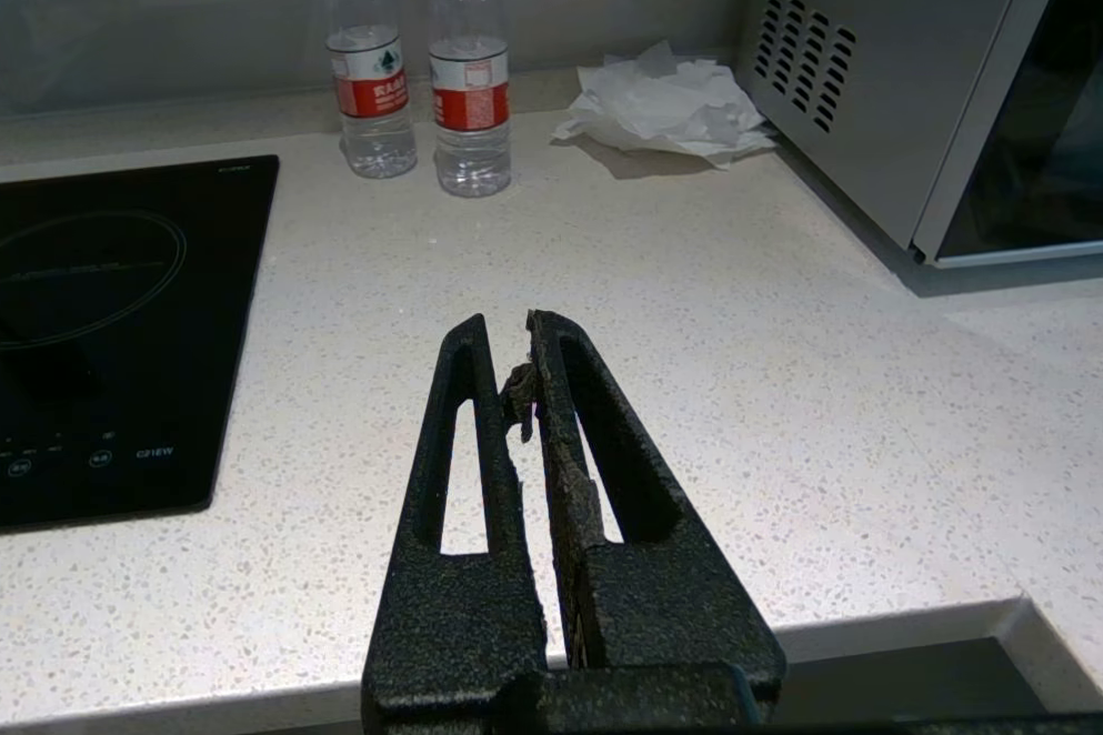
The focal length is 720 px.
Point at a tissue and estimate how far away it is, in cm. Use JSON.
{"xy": [658, 101], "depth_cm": 67.2}
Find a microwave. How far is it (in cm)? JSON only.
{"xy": [959, 73], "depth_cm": 42.0}
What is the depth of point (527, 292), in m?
0.52
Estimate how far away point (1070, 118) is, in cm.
40.4
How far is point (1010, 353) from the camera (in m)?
0.44
